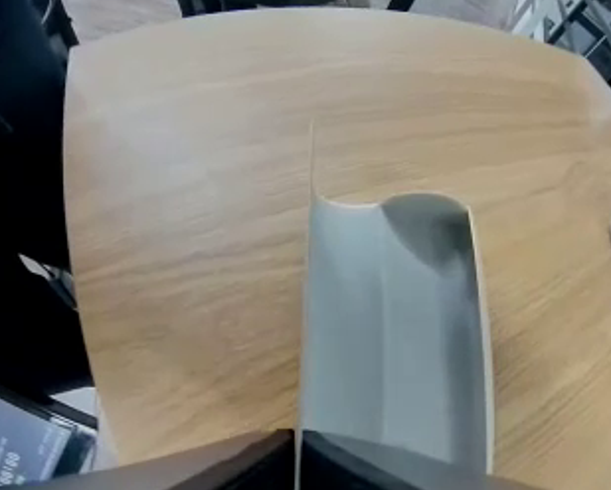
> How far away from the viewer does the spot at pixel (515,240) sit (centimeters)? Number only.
18.6
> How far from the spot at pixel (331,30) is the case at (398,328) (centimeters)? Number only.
25.8
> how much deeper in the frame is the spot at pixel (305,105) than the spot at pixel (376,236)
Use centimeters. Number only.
3.9
